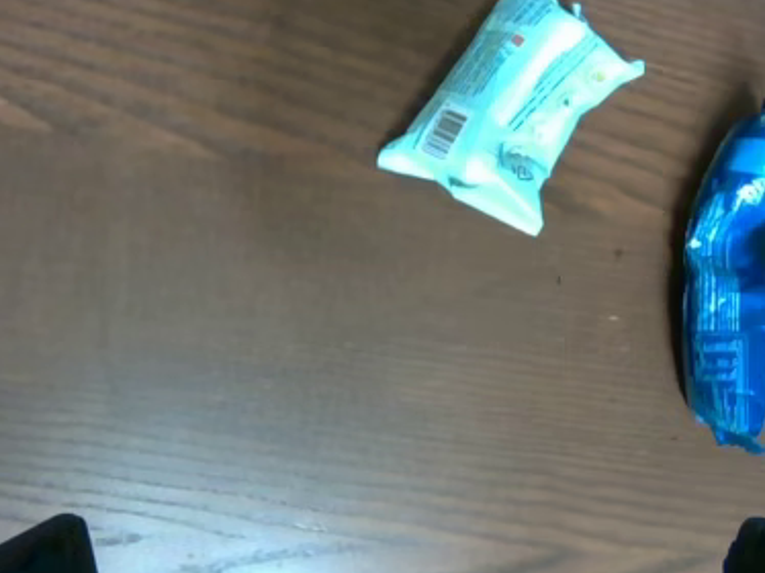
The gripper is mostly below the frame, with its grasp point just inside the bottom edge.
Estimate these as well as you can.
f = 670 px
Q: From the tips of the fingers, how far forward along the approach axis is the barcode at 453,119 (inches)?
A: 9.8 inches
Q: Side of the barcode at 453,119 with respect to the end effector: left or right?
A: right
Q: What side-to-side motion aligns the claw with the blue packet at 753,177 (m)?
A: right 0.177 metres
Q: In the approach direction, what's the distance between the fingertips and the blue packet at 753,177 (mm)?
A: 264 millimetres
